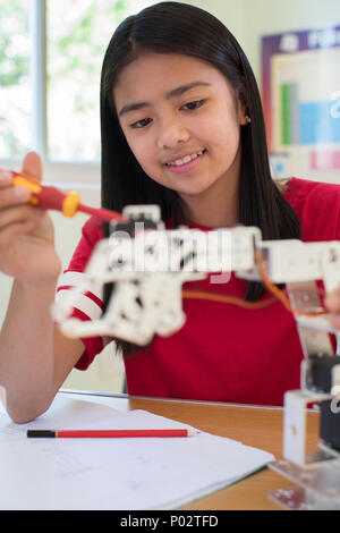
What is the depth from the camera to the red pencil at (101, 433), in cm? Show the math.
Opposite edges: (26, 434), (195, 433)
Physical span across the view ~ 21.4 cm
Apparent span = sqrt((195 - 26)**2 + (434 - 433)**2) = 169 px
Focal length ~ 620 px
Depth = focal length * physical span / apparent span = 620 * 21.4 / 169 = 78.5 cm
